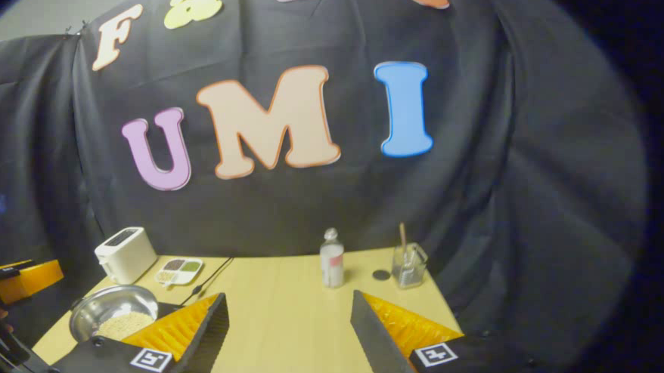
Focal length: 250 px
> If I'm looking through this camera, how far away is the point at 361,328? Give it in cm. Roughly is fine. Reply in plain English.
Close to 12cm.
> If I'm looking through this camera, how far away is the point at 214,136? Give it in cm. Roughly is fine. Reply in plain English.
Close to 63cm.
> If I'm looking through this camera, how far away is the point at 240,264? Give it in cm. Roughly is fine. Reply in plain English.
Close to 74cm.
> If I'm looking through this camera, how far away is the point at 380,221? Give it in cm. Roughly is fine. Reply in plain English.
Close to 76cm.
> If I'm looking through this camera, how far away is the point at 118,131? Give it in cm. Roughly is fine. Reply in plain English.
Close to 58cm.
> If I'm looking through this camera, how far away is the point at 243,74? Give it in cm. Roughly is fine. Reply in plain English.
Close to 57cm.
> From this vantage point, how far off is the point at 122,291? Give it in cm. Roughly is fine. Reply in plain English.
The depth is 40cm.
